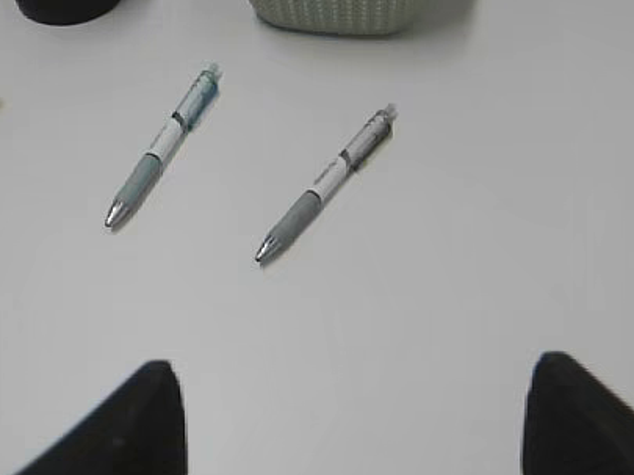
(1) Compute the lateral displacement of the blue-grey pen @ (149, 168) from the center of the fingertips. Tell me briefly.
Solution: For the blue-grey pen @ (149, 168): 11.7 centimeters to the left.
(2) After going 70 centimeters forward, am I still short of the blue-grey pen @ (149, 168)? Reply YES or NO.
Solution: NO
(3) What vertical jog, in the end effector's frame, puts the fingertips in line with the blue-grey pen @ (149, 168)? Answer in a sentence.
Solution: The TCP, moving up or down in the tool frame to center on the blue-grey pen @ (149, 168), needs to go 6.7 centimeters down.
